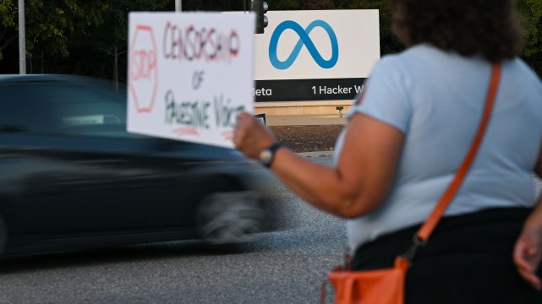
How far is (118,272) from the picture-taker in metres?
8.01

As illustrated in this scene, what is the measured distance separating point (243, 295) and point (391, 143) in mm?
4707

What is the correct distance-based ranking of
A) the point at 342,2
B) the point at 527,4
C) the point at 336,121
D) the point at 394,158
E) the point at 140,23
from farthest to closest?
the point at 342,2, the point at 527,4, the point at 336,121, the point at 140,23, the point at 394,158

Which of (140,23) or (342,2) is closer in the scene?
(140,23)

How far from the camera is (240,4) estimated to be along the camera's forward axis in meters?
71.1

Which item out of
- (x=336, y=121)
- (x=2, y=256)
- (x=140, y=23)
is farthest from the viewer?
(x=336, y=121)

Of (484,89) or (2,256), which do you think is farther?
(2,256)

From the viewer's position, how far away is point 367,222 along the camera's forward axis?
8.51 feet

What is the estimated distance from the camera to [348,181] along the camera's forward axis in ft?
8.10

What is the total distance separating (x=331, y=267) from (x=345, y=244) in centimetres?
106

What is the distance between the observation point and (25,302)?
6.97 m

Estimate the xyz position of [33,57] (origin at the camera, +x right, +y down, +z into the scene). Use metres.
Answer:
(-11.14, -4.42, 51.29)

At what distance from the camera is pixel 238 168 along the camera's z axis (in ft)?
27.9

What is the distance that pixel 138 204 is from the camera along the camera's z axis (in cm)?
814

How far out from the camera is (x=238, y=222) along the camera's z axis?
8.51 metres

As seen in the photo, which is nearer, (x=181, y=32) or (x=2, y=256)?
(x=181, y=32)

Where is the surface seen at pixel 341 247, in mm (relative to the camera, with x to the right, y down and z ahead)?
(576, 780, 8967)

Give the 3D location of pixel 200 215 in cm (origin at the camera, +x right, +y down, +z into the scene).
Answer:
(-54, 49, 837)

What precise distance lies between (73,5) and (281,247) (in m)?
35.4

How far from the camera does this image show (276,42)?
1378 inches

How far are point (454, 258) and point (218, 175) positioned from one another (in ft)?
19.6

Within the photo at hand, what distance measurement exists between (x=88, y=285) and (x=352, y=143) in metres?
5.34

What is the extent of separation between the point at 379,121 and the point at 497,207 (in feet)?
1.21
